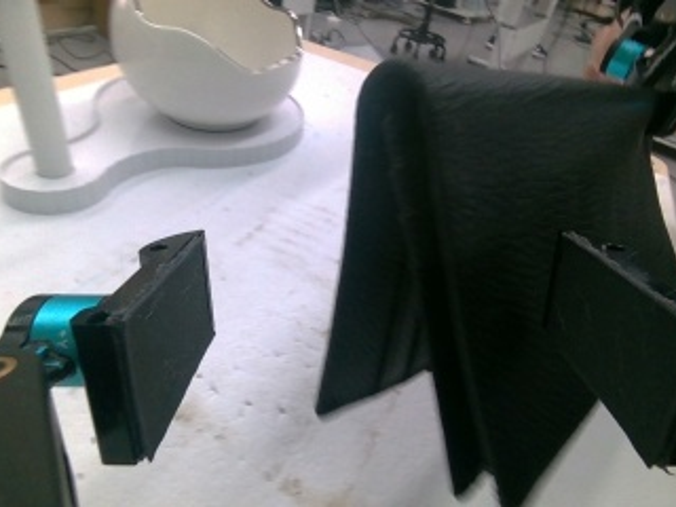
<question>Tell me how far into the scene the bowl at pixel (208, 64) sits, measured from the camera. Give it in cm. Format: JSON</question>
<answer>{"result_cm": 29.0}</answer>
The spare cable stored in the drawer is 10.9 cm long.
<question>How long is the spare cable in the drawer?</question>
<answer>10.9 cm</answer>
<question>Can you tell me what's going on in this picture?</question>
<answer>A pair of black gripper jaws is open in the foreground, and a dark, folded piece of leathery or cloth-like material hangs on the right. Behind them, a white rounded vessel with a wavy, shiny rim sits on a curvy white base with an upright post. A cluttered room is blurry in the background.</answer>
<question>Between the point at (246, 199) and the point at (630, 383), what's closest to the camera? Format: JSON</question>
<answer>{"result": "point at (630, 383)"}</answer>
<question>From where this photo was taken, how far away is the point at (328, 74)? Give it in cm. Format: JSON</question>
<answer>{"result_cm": 54.3}</answer>
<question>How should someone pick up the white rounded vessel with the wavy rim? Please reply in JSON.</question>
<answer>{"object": "white rounded vessel", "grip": "support the rounded body from both sides", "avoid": "squeezing or knocking the uneven rim", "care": "lift gently, as it may be fragile or attached to its base"}</answer>
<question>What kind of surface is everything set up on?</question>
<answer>It's a white tabletop with small dents and brownish smudges.</answer>
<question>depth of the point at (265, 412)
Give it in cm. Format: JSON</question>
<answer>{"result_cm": 18.9}</answer>
